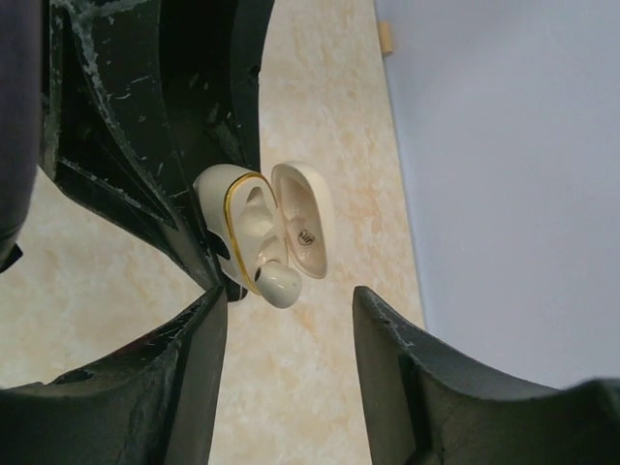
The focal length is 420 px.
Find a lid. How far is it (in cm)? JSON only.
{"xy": [299, 184], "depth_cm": 15.1}
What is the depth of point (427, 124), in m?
0.686
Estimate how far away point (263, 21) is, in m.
0.141
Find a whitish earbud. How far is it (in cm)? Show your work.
Pixel: (276, 276)
Edges: (256, 273), (298, 295)
Span in pixels = sqrt((298 - 256)^2 + (295 - 273)^2) = 47 px
True span ≈ 1.8 cm
Depth = focal length * true span / span in pixels = 420 * 1.8 / 47 = 16.1 cm
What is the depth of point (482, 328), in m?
0.670
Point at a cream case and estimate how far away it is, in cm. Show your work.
Pixel: (271, 218)
Edges: (255, 171), (298, 298)
Span in pixels = sqrt((298 - 255)^2 + (298 - 171)^2) = 134 px
True span ≈ 4.9 cm
Depth = focal length * true span / span in pixels = 420 * 4.9 / 134 = 15.4 cm
